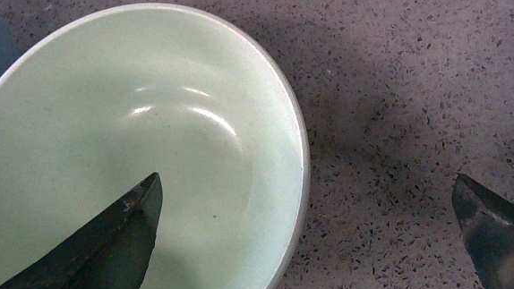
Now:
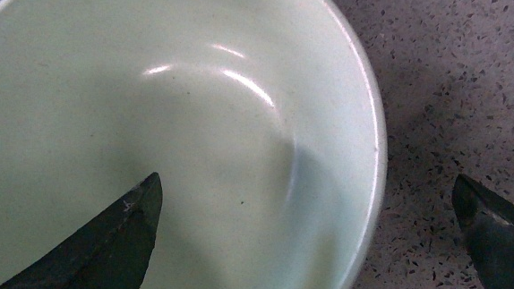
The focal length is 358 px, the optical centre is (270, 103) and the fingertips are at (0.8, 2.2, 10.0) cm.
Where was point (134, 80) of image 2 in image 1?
[123, 117]
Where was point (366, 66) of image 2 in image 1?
[295, 103]
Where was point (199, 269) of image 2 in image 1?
[178, 273]
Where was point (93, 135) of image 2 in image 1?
[89, 165]
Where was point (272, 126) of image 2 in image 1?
[238, 151]
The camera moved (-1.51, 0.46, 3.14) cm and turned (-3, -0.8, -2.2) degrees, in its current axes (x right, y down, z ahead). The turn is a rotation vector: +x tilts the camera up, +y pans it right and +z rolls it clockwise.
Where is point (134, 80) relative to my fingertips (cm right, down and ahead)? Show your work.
Match in image 1: (123, 117)
Lens distortion: small
Without the rotation = (123, 117) rotated by (3, 0.8, 2.2) degrees = (129, 93)
Shift in y = 93 - 80 = 13 px
Pixels from centre = 93 - 103 = -10 px
Depth = (focal length * move down - pixels from centre * move ahead) / shift = (358 * 0.46 - (-10) * 3.14) / 13 = (164.68 - (-31.4)) / 13 = 196.08 / 13 = 15.1 cm
Right of the camera = (x - centre x) * depth / focal length = (134 - 270) * 15.1 / 358 = -5.7 cm
Down from the camera = (y - centre y) * depth / focal length = (80 - 103) * 15.1 / 358 = -1.0 cm
Offset = (right, down, depth) - fingertips = (-5.7, -1.0, 15.1) - (0.8, 2.2, 10.0) = (-6.5, -3.2, 5.1) cm
Between the fingers? no
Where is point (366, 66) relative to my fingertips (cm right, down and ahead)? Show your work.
Match in image 1: (295, 103)
Lens distortion: small
Without the rotation = (295, 103) rotated by (3, 0.8, 2.2) degrees = (300, 85)
Shift in x = 300 - 366 = -66 px
Pixels from centre = 300 - 270 = 30 px
Depth = (focal length * move right - pixels from centre * move ahead) / shift = (358 * (-1.51) - 30 * 3.14) / (-66) = (-540.58 - 94.2) / (-66) = -634.78 / (-66) = 9.6 cm
Right of the camera = (x - centre x) * depth / focal length = (366 - 270) * 9.6 / 358 = 2.6 cm
Down from the camera = (y - centre y) * depth / focal length = (66 - 103) * 9.6 / 358 = -1.0 cm
Offset = (right, down, depth) - fingertips = (2.6, -1.0, 9.6) - (0.8, 2.2, 10.0) = (1.8, -3.2, -0.4) cm
Between the fingers? no
